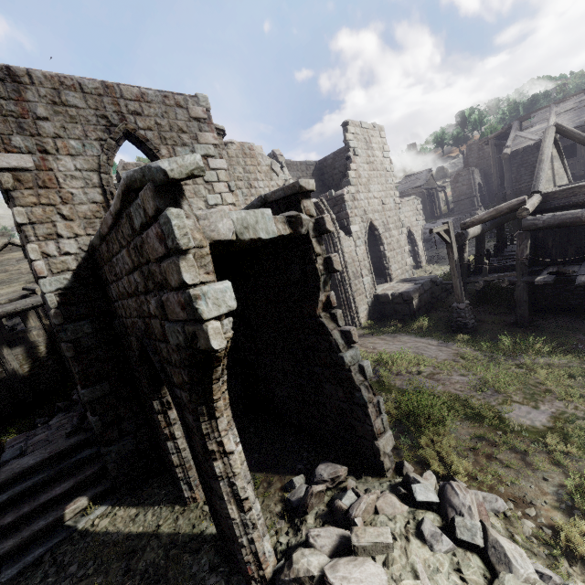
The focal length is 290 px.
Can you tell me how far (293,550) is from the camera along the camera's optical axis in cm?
523

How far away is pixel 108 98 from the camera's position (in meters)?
8.20

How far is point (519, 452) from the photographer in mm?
6449

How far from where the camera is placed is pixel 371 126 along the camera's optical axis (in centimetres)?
1798

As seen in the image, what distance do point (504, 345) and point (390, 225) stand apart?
32.8ft

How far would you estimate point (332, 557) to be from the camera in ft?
15.7

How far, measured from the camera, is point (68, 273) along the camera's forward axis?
289 inches

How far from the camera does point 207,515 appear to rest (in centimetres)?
655

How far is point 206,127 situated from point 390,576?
40.1 ft

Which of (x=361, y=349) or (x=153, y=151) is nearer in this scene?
(x=153, y=151)

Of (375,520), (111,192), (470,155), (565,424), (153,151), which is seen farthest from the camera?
(470,155)

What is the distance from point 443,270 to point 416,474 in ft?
62.5

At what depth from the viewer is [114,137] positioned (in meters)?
8.18

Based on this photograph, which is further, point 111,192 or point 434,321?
point 434,321

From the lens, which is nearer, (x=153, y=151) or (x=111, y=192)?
(x=111, y=192)

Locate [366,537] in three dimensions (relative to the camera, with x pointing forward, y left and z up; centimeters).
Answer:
(466, -117, -389)

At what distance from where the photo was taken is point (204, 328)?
3.31 metres

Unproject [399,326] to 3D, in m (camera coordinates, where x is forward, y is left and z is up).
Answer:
(14.35, -5.27, -1.68)

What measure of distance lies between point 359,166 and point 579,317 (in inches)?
487

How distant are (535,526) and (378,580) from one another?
301 centimetres

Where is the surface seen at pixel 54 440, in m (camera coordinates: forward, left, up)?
(9.39, 7.64, -4.74)

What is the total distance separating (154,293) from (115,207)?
1.48m

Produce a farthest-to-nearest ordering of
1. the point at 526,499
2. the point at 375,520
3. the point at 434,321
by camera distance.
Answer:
the point at 434,321 → the point at 526,499 → the point at 375,520
